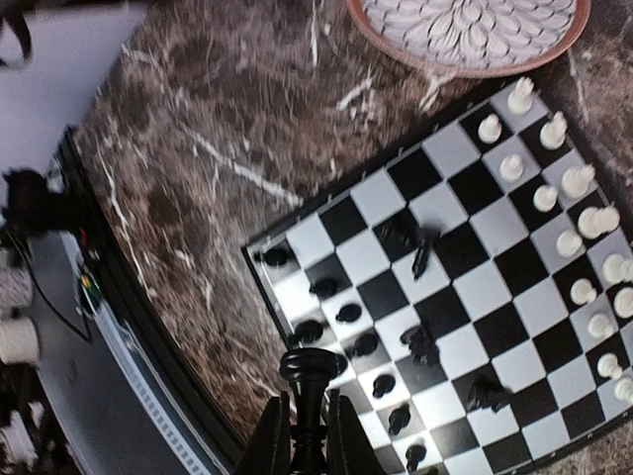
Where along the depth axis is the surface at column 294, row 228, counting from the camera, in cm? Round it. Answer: 27 cm
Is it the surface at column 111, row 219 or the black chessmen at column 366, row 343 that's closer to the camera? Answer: the black chessmen at column 366, row 343
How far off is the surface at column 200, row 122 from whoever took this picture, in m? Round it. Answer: 0.35 m
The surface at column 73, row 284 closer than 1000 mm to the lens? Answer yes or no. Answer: yes
